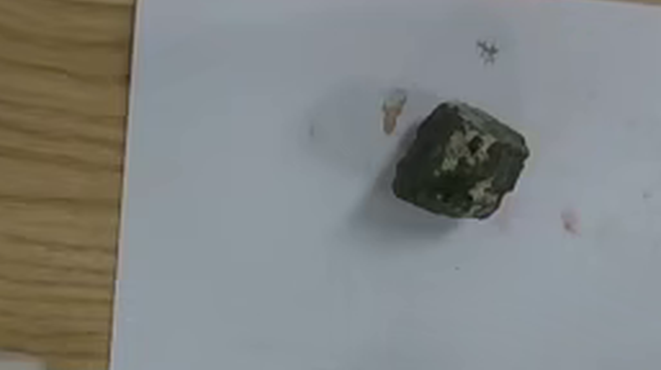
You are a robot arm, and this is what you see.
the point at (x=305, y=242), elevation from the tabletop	0.0 centimeters
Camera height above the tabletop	19.6 centimeters
